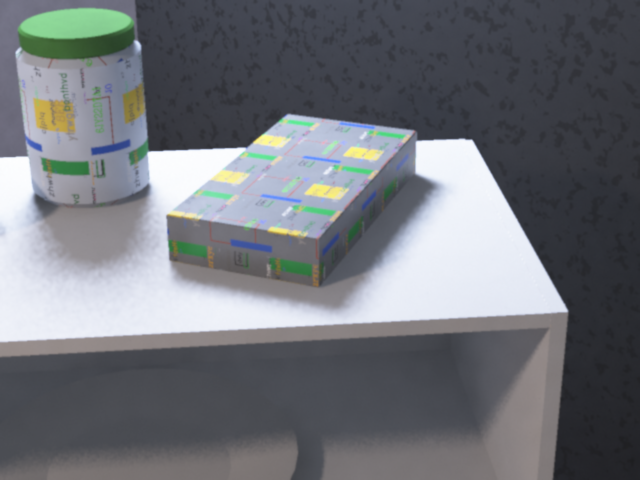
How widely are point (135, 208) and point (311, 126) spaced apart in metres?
0.152

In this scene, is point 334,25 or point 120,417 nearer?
point 120,417

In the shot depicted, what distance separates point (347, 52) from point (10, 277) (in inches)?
24.03

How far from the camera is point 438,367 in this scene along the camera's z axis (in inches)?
41.70

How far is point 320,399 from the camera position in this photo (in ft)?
3.332

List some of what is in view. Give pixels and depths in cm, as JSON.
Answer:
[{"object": "box", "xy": [293, 200], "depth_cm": 81.2}]

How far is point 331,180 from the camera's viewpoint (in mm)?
842

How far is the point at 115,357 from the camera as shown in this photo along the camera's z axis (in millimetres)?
1060

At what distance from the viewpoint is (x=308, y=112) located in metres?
1.379

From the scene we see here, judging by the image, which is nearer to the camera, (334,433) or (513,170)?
(334,433)

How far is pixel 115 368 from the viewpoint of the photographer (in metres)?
1.062

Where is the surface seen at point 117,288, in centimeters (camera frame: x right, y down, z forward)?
(-12.9, 3.1, 77.5)

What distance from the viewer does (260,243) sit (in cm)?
77.6

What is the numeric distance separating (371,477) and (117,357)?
0.878 feet

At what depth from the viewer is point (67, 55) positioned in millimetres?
834

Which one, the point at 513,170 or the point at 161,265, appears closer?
the point at 161,265

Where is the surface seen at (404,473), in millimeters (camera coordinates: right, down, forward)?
(64, 177, 924)

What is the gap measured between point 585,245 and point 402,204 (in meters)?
0.356
